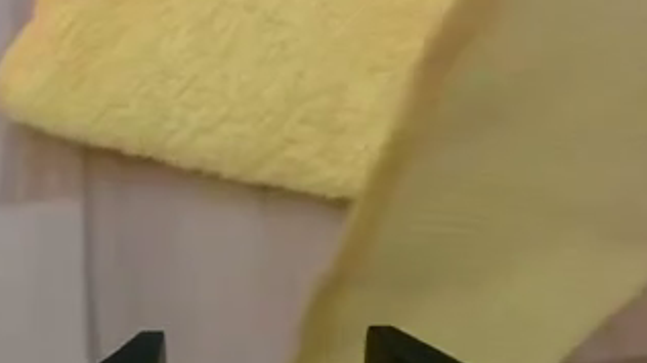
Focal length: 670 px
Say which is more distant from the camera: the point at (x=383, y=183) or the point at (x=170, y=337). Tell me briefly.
Probably the point at (x=170, y=337).
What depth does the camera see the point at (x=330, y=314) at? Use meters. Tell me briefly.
Its depth is about 0.126m.
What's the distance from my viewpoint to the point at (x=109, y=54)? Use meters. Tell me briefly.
Close to 0.161m.
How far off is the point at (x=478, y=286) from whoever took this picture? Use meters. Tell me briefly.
That's 0.135m.
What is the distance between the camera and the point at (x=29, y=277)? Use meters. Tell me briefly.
0.149m or so.
